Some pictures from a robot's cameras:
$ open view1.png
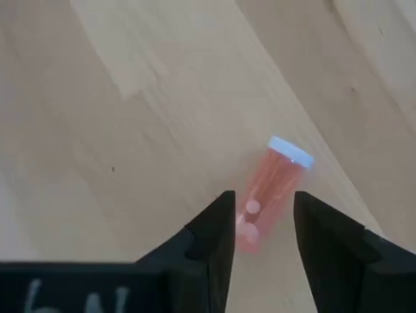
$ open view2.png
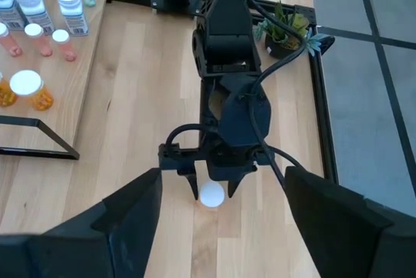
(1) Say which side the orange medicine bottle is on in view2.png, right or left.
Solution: left
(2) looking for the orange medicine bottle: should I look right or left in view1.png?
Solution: right
